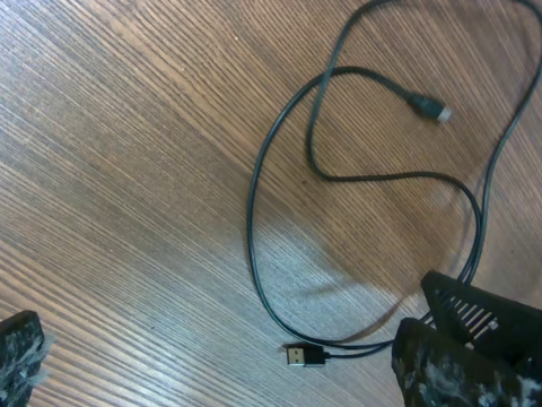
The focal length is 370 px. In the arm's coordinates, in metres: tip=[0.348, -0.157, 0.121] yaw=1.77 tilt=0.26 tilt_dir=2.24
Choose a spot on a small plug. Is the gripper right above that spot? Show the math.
Small plug: pixel (429, 107)
Going straight down, the gripper lands at: (169, 188)
Offset right in the image ~ 0.167 m
Offset up in the image ~ 0.045 m
Image right, in the arm's axes = (cos(yaw), sin(yaw)) = (cos(1.77), sin(1.77)) = (-0.198, 0.980)
Image up, in the arm's axes = (-sin(yaw), cos(yaw)) = (-0.980, -0.198)
Move = offset right * image right + offset up * image up = 0.167 * (-0.198, 0.980) + 0.045 * (-0.980, -0.198) = (-0.077, 0.155) m
New position = tip + move = (0.348, -0.157) + (-0.077, 0.155) = (0.271, -0.002) m
Distance to move = sqrt((-0.077)**2 + 0.155**2) = 0.173 m
Lined up (within 0.02 m)? 0.173 >= 0.02, so no
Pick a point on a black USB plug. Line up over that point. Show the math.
Black USB plug: pixel (306, 355)
Going straight down, the gripper lands at: (169, 188)
Offset right in the image ~ 0.102 m
Offset up in the image ~ -0.144 m
Image right, in the arm's axes = (cos(yaw), sin(yaw)) = (cos(1.77), sin(1.77)) = (-0.198, 0.980)
Image up, in the arm's axes = (-sin(yaw), cos(yaw)) = (-0.980, -0.198)
Move = offset right * image right + offset up * image up = 0.102 * (-0.198, 0.980) + (-0.144) * (-0.980, -0.198) = (0.121, 0.128) m
New position = tip + move = (0.348, -0.157) + (0.121, 0.128) = (0.469, -0.029) m
Distance to move = sqrt(0.121**2 + 0.128**2) = 0.176 m
Lined up before the move (within 0.02 m)? 0.176 >= 0.02, so no
